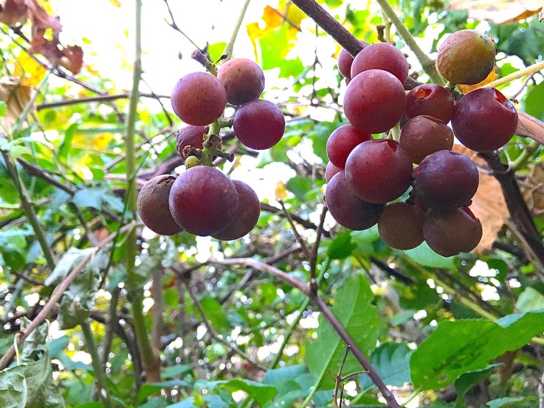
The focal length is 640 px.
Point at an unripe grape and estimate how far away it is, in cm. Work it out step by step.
Location: (466, 57)
Opposite edges: (437, 68), (494, 46)
Size in the image = √((494 − 437)² + (68 − 46)²) = 61 px
Real size ≈ 1.7 cm
Distance = focal length × real size / size in the image = 640 × 1.7 / 61 = 17.8 cm
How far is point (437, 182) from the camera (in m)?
0.161
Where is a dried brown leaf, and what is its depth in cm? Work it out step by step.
Location: (487, 203)
Opposite edges: (476, 152), (489, 249)
Size in the image = √((489 − 476)² + (249 − 152)²) = 98 px
Real size ≈ 4.1 cm
Distance = focal length × real size / size in the image = 640 × 4.1 / 98 = 26.8 cm
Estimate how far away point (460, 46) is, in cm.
17.1
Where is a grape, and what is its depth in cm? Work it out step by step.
Location: (203, 200)
Opposite edges: (182, 172), (224, 228)
Size in the image = √((224 − 182)² + (228 − 172)²) = 70 px
Real size ≈ 1.8 cm
Distance = focal length × real size / size in the image = 640 × 1.8 / 70 = 16.5 cm
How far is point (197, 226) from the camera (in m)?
0.162
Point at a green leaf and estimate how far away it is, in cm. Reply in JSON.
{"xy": [471, 345], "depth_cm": 22.1}
